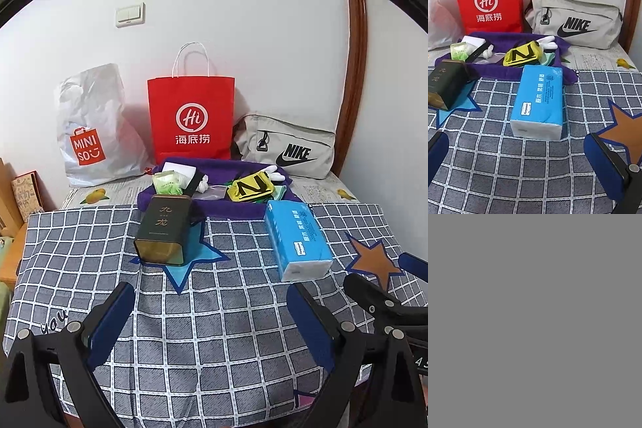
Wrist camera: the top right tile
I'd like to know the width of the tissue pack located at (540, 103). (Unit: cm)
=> About 8.6cm
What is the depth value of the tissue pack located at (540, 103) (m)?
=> About 0.273m
